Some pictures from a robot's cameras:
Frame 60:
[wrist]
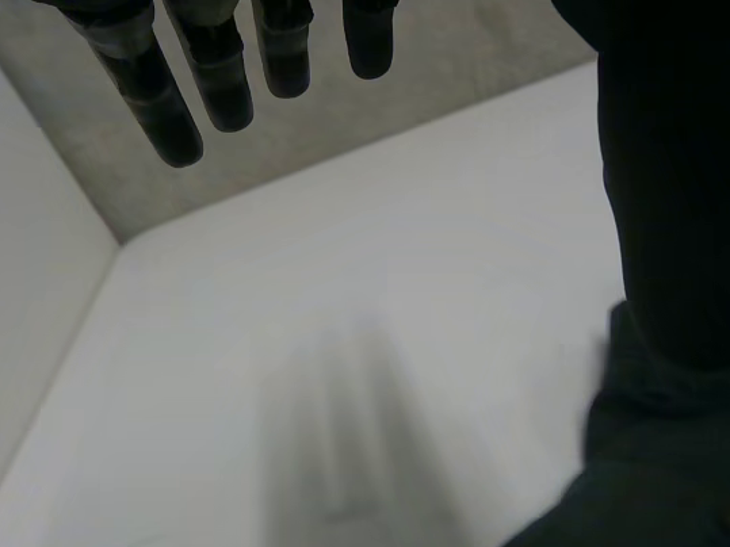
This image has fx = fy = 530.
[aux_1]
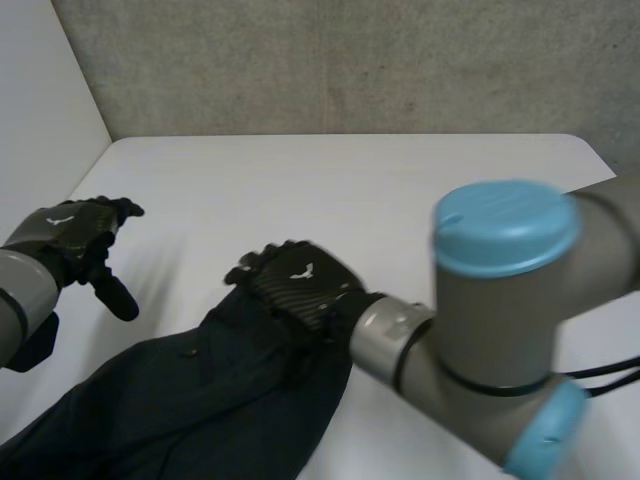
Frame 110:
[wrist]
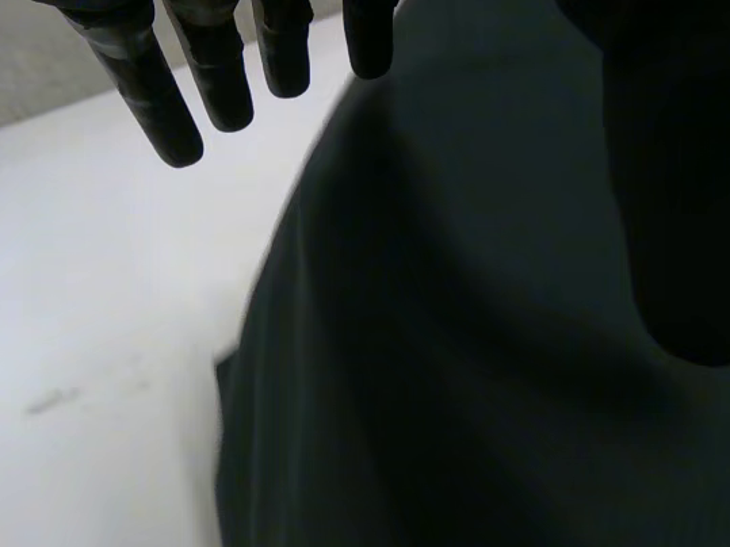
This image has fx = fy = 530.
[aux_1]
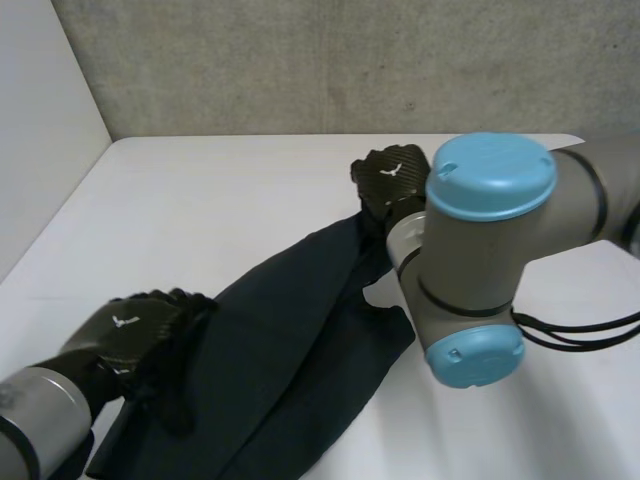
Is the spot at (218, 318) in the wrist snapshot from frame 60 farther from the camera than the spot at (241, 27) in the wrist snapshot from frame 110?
No
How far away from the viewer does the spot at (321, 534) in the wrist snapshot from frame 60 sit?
0.266 metres
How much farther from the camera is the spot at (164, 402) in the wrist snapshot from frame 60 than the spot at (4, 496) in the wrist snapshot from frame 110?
0.165 metres
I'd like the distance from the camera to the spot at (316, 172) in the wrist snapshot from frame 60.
0.742 metres
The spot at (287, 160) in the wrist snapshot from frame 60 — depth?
0.763 metres
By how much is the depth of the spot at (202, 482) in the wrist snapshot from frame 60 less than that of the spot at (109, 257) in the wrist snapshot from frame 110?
0.065 metres
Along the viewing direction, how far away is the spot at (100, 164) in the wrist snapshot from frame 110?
0.540 metres
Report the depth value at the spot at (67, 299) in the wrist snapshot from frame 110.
0.360 metres
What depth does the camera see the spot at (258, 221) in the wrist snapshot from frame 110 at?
0.383 metres
